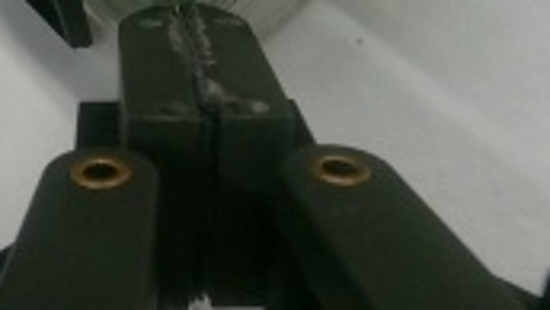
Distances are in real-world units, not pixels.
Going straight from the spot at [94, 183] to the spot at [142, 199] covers 0.6 cm.
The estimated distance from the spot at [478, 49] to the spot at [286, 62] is 3.5 cm.
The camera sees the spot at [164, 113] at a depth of 7.7 cm.
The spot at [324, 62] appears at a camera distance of 13.9 cm.
